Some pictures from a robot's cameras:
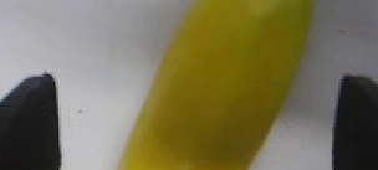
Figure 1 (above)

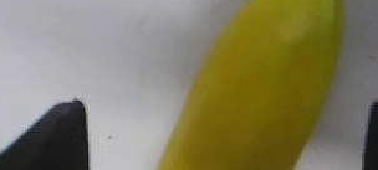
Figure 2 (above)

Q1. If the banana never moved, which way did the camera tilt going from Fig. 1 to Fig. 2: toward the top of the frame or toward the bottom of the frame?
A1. Toward the top of the frame

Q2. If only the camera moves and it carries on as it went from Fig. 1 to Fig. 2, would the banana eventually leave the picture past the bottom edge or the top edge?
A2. The bottom edge

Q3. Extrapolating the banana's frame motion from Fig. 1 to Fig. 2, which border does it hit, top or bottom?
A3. Bottom

